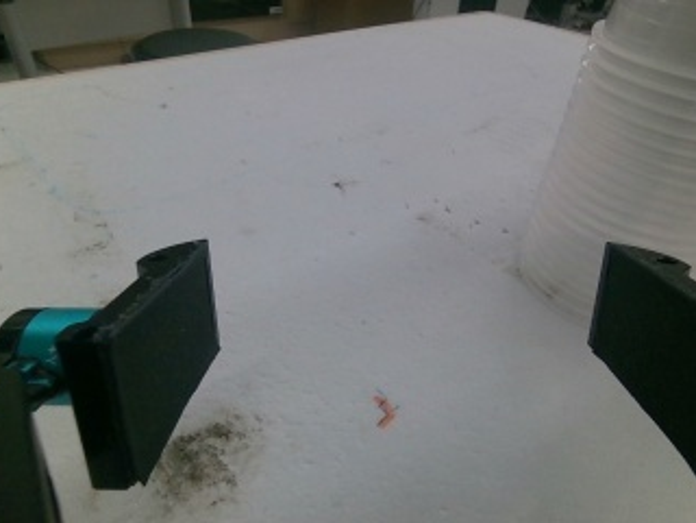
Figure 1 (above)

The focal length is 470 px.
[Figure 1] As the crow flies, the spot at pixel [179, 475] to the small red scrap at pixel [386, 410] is 6.1 centimetres.
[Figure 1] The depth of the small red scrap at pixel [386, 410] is 14.6 centimetres.
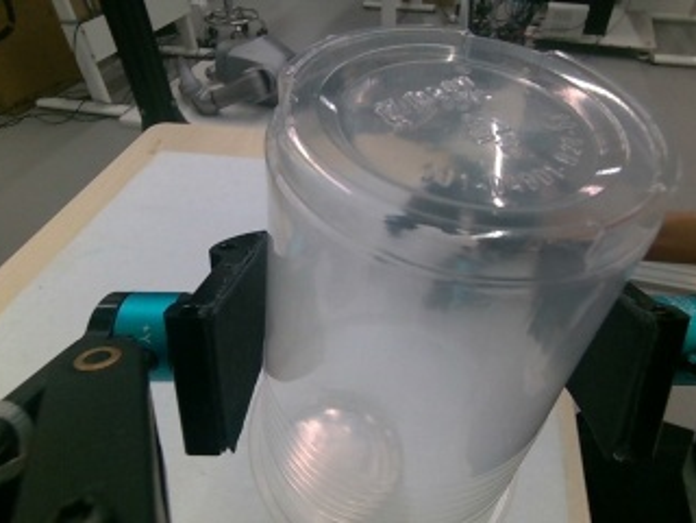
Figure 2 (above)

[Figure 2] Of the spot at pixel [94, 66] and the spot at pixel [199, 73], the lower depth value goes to the spot at pixel [94, 66].
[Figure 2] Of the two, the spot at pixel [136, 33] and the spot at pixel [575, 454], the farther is the spot at pixel [136, 33].
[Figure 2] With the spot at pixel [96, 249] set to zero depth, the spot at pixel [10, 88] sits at 147.0 centimetres.
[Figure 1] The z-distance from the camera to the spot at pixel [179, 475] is 12.5 centimetres.
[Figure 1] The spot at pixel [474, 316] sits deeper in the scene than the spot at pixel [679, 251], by 2.8 centimetres.
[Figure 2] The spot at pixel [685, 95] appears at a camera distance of 208.3 centimetres.
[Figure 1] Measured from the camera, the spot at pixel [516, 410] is 14.9 centimetres away.
